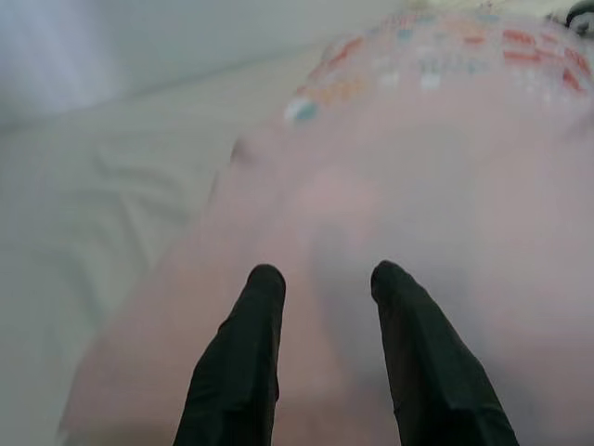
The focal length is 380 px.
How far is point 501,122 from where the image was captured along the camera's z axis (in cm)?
24.8

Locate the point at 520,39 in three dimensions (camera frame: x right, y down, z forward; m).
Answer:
(0.214, -0.176, 0.367)

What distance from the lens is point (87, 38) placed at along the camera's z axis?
0.80 m

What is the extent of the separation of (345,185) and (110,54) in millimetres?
805

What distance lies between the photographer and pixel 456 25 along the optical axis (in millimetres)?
404

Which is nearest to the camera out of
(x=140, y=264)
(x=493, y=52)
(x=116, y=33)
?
(x=493, y=52)

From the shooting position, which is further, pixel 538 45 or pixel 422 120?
pixel 538 45

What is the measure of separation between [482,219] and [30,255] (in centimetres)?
49.7

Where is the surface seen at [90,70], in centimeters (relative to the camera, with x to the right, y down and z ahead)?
(-45.2, -32.6, 82.0)

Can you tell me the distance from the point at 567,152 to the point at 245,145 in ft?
0.74

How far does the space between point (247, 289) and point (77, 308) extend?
0.36m

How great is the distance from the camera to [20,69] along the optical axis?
0.78 m

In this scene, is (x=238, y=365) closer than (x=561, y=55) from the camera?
Yes

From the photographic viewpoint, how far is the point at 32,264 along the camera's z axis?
0.44m

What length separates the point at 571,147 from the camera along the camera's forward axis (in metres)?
0.23

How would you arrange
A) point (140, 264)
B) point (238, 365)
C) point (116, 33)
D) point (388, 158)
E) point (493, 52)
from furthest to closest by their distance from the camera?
point (116, 33) → point (140, 264) → point (493, 52) → point (388, 158) → point (238, 365)

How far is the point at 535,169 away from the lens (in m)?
0.22

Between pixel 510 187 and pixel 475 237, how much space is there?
0.142 feet

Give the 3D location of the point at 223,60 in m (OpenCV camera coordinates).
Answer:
(-0.180, -0.378, 0.899)

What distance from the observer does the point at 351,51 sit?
42.5 cm

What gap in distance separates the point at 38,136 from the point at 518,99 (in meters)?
0.88

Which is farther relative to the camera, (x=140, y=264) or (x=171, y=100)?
(x=171, y=100)

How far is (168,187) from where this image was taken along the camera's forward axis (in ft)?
1.73
